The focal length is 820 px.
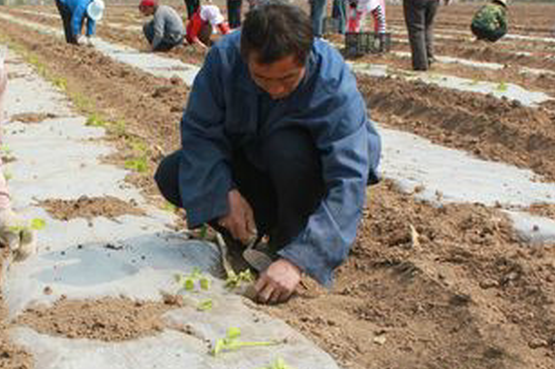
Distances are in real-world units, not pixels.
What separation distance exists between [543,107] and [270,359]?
4.76m

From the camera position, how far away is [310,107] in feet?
9.52

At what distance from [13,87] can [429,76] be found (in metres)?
4.32

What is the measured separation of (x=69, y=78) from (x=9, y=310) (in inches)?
289

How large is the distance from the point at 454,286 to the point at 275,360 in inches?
31.8

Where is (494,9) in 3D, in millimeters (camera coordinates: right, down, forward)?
(3280, -2657, 12814)

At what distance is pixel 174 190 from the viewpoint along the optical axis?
10.9 feet

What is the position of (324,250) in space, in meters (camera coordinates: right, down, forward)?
(0.15, 0.22, 2.75)

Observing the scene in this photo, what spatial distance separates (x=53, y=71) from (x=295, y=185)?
804cm

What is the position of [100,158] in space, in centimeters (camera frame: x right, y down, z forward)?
(-110, -16, 505)

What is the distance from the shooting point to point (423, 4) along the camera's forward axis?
9.05 metres

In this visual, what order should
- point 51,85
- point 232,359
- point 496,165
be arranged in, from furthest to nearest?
point 51,85
point 496,165
point 232,359

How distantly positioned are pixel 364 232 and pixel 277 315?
3.42ft

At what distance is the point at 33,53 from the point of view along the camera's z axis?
13218mm

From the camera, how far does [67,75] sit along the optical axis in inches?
396

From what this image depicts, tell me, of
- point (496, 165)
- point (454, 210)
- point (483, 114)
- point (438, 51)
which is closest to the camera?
point (454, 210)

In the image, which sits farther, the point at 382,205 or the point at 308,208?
the point at 382,205

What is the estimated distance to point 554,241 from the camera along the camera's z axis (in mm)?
3504

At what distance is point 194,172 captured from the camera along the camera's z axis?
3.00m

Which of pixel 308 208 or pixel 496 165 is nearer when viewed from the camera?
pixel 308 208

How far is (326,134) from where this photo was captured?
2916mm

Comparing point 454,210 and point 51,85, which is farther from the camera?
point 51,85

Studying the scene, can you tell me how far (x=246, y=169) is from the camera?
3.30 m
